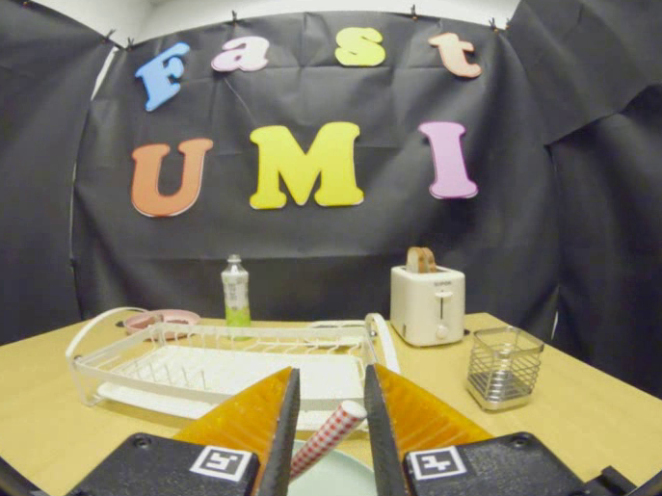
Query: Camera distance of point (379, 385)? Report lengths in centimeters. Roughly is fine. Return JSON.
Result: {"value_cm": 12}
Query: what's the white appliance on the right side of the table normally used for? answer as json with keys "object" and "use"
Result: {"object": "toaster", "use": "toasting bread"}
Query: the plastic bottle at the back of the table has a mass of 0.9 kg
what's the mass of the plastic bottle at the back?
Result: the plastic bottle has a mass of 0.9 kg.
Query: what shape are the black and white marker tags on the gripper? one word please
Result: square
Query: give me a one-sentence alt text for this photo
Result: a gripper reaches over a table with kitchen items in front of a black backdrop covered in colorful letters.
Query: Which is closest to the camera between point (503, 193) and the white dish rack at (212, 366)? Return JSON.
Result: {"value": "white dish rack at (212, 366)"}
Query: How far does the camera sit from the white toaster at (428, 302)? Report lengths in centimeters. Roughly is fine. Return JSON.
Result: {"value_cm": 57}
